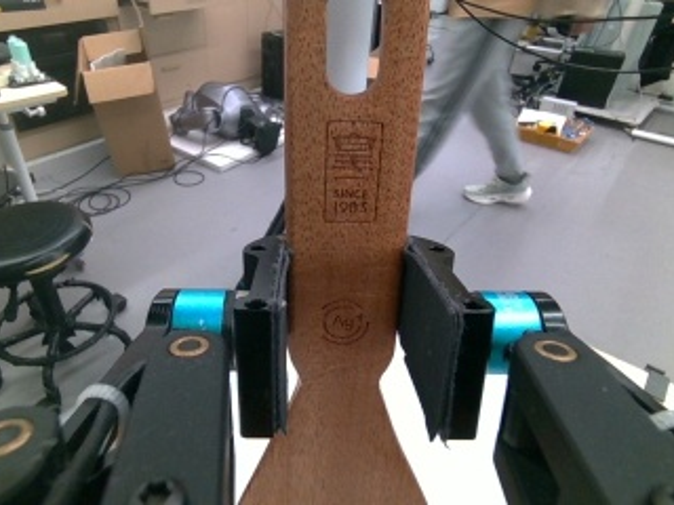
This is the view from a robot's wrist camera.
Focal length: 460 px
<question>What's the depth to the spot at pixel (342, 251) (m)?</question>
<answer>Roughly 0.092 m.</answer>
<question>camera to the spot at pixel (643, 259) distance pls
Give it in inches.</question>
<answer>Maybe 73.7 in.</answer>
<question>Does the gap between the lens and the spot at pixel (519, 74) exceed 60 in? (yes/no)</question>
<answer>Yes</answer>
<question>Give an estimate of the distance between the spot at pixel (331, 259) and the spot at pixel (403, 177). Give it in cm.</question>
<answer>Estimated: 2.1 cm.</answer>
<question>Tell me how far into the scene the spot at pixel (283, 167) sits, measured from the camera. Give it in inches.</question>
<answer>91.6 in, roughly.</answer>
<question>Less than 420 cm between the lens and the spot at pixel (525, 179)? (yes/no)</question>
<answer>Yes</answer>
